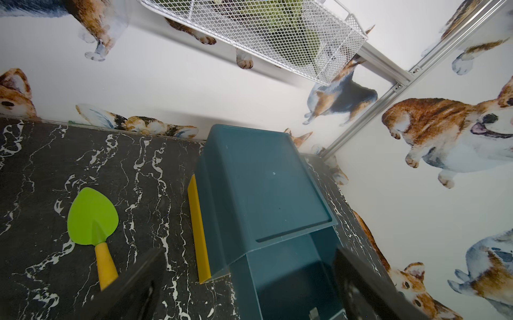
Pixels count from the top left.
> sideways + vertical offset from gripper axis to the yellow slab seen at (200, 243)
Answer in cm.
left by 9.8, down by 21.4
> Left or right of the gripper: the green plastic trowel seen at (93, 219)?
left
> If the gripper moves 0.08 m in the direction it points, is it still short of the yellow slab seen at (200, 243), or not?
Yes.
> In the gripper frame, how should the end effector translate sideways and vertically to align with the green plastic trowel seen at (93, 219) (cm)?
left by 29.5, down by 16.3
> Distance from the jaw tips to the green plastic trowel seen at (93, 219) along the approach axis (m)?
0.188
